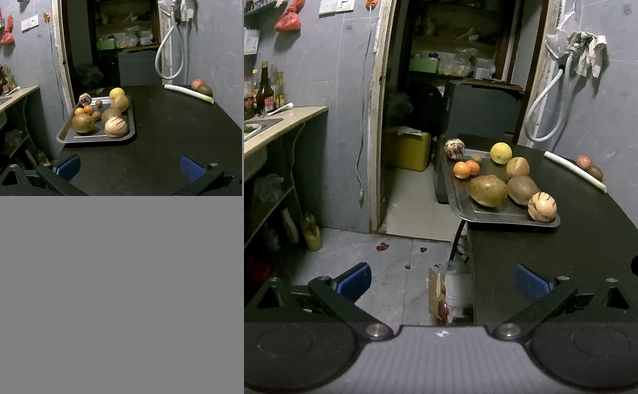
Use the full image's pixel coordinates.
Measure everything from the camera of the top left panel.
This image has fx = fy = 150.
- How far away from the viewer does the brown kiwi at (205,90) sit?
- It's 56.3 centimetres away.
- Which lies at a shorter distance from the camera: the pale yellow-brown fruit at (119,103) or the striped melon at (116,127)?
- The striped melon, it seems.
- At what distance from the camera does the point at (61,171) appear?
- 9.5 centimetres from the camera.
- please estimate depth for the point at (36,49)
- 104.8 centimetres from the camera.
